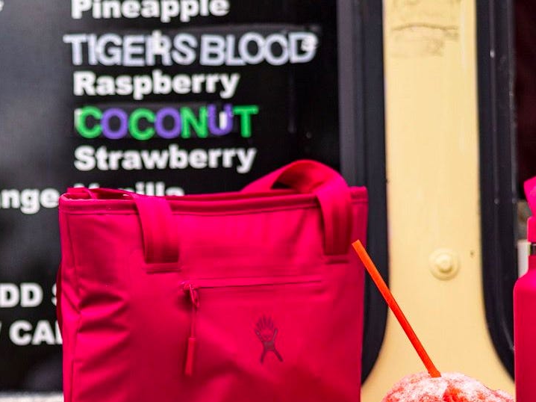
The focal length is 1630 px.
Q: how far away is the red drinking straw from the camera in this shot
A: 1.25 m
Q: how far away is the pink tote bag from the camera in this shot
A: 1.25 m
